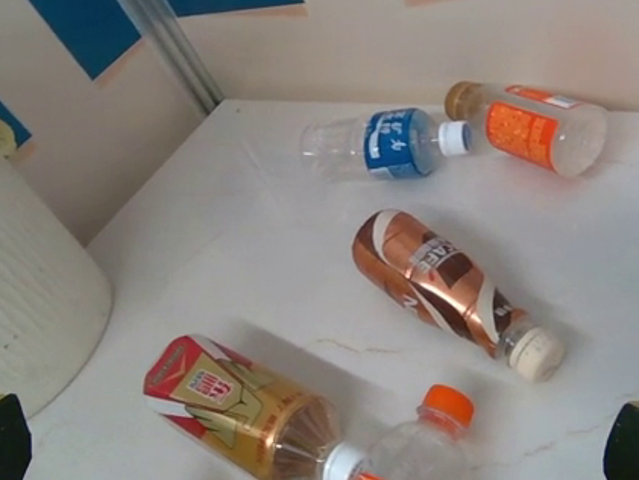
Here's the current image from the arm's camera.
In Hebrew reading order, which of the brown bottle located at (245, 410) or the brown-labelled bottle located at (410, 262) would be read first? Answer: The brown-labelled bottle
If you index the photo as a matrix with rows counted from the top, does the brown-labelled bottle located at (410, 262) sit in an earlier row than the brown bottle located at (245, 410)? Answer: Yes
In the picture, if the brown bottle located at (245, 410) slid a little to the left, would the sideways gap between the brown bottle located at (245, 410) and the brown-labelled bottle located at (410, 262) widen? Answer: Yes
With a gradient filter shading the upper part of the frame, which of the brown-labelled bottle located at (410, 262) or the brown bottle located at (245, 410) receives heavier shading? Answer: The brown-labelled bottle
